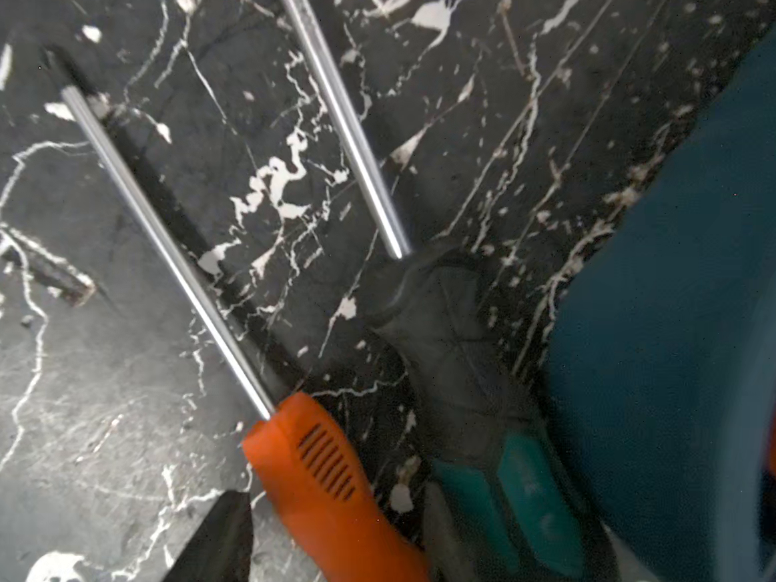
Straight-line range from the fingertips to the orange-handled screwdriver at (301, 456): 1.4 centimetres.
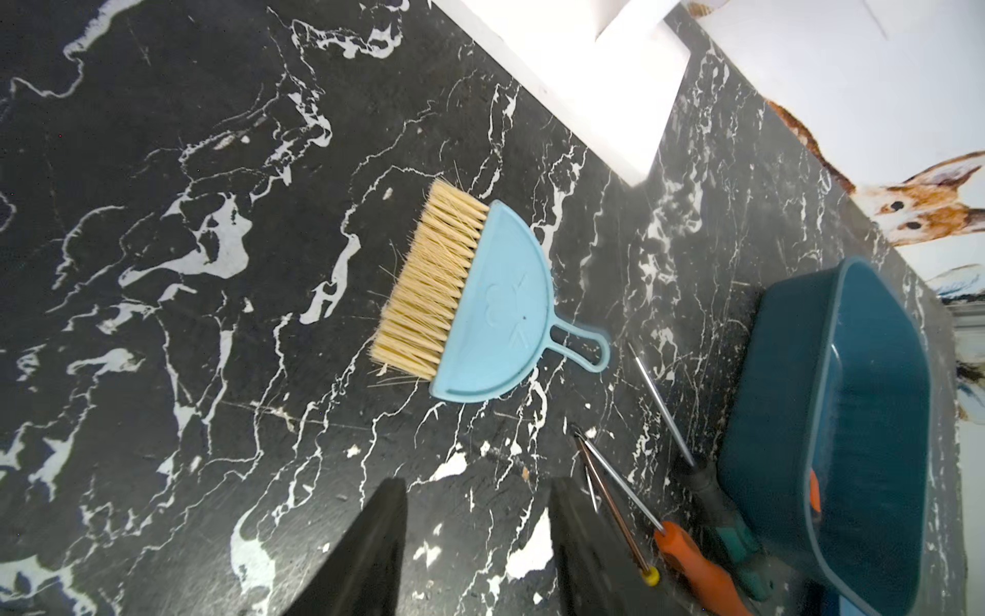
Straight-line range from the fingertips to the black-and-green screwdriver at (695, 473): 22.4 centimetres.
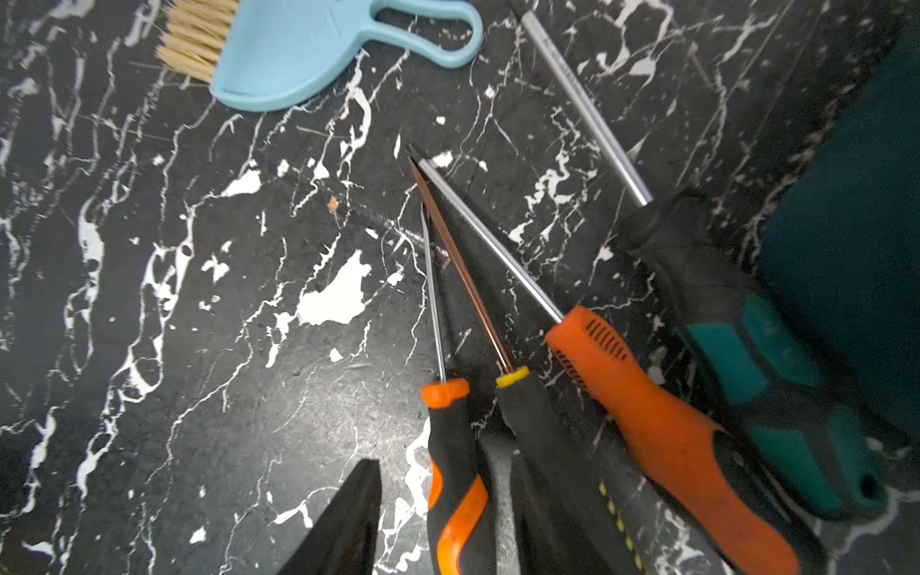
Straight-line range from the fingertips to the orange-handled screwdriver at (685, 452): 7.5 centimetres.
